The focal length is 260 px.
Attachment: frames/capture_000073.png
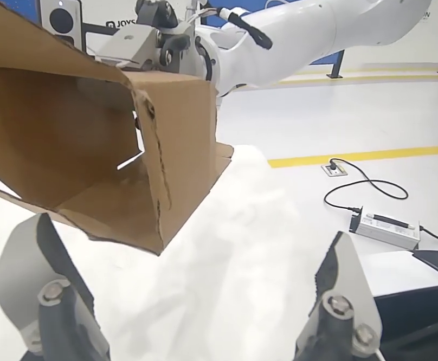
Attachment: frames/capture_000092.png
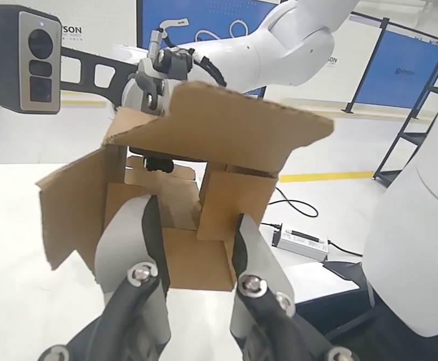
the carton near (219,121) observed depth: 0.074 meters
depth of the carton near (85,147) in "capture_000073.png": 0.178 meters
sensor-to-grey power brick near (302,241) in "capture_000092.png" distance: 1.313 meters
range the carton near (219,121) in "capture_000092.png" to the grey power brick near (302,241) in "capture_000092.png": 1.348 meters
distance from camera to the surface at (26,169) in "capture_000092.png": 0.520 meters
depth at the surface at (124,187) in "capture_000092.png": 0.119 meters
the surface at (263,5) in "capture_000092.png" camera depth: 2.849 meters
